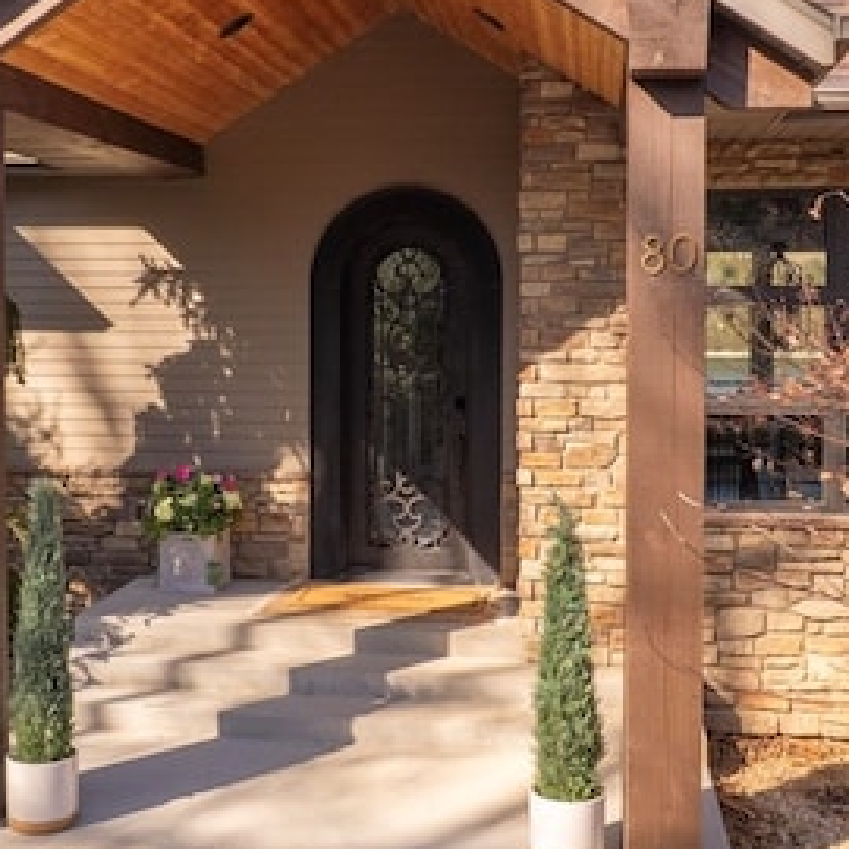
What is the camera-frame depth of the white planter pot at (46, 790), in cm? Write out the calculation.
Edge pixels: (42, 762), (42, 834)
Real size across the line of sight ≈ 28.7 cm
Size in the image = 834 − 762 = 72 px
Focal length ≈ 1120 px
Distance from the camera = focal length × real size ÷ size in the image = 1120 × 28.7 ÷ 72 = 446.4 cm
